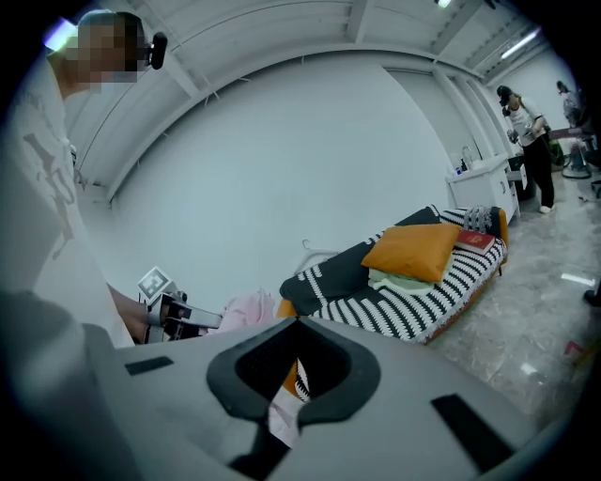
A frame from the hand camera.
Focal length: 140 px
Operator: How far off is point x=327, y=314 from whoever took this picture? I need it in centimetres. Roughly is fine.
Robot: 81
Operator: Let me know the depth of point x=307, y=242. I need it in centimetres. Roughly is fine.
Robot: 103
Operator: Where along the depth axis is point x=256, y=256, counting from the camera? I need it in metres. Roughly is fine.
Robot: 1.06
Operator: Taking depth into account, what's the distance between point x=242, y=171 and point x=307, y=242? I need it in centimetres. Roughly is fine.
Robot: 76
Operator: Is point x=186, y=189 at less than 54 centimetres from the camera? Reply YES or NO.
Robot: NO
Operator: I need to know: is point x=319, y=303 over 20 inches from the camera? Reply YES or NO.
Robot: YES
